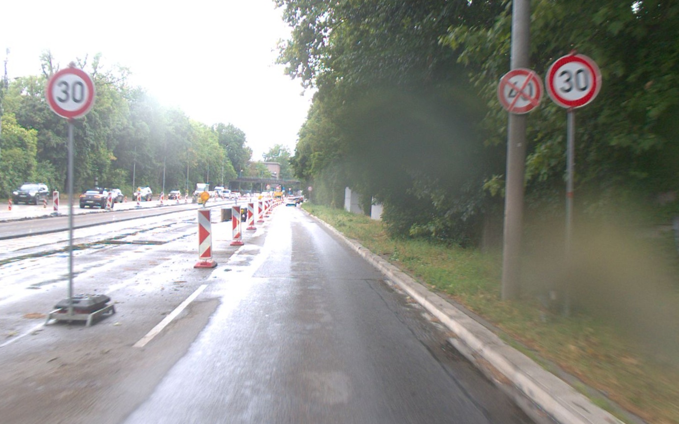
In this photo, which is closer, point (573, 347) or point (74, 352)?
point (573, 347)

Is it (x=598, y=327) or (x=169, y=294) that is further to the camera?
(x=169, y=294)

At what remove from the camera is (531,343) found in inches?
320

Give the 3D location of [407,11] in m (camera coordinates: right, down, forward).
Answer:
(1.56, -4.39, 18.45)

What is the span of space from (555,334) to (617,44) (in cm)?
581

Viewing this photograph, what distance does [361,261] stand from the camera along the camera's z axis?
66.8 feet

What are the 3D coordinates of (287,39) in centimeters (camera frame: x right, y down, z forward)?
(-213, -676, 3296)

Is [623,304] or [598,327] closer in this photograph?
[598,327]

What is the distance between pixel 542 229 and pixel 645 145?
6446 millimetres

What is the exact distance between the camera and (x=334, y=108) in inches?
1159

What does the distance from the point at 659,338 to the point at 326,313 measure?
4551mm

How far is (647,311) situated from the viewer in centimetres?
1003

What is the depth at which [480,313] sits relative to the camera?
10.5 metres

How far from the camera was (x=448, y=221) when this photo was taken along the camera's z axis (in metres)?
23.8

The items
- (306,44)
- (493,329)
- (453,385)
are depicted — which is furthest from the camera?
(306,44)

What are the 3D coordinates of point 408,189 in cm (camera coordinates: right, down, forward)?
(224, -69, 2607)

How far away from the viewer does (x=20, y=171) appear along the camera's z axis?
234ft

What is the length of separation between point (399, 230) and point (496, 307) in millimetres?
15990

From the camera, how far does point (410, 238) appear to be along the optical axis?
84.2 feet

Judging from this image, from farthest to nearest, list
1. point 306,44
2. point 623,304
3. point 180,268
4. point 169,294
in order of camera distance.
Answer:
1. point 306,44
2. point 180,268
3. point 169,294
4. point 623,304

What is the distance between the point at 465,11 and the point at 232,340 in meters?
12.7

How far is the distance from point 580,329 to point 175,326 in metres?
4.57

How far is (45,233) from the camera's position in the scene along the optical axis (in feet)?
93.9
